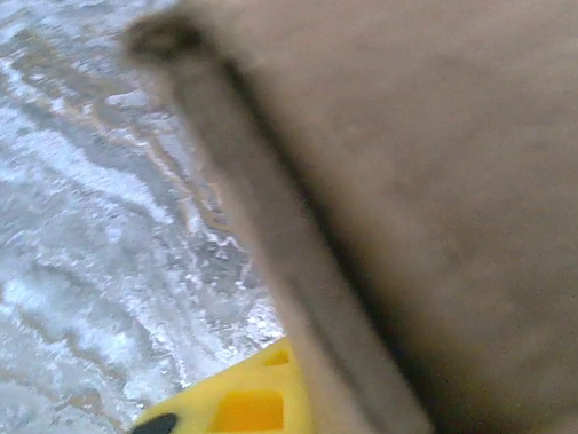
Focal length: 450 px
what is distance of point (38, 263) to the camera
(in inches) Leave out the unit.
6.7

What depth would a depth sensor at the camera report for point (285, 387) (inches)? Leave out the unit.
2.8

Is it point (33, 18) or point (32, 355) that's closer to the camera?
point (32, 355)

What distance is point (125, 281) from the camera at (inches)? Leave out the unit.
6.6

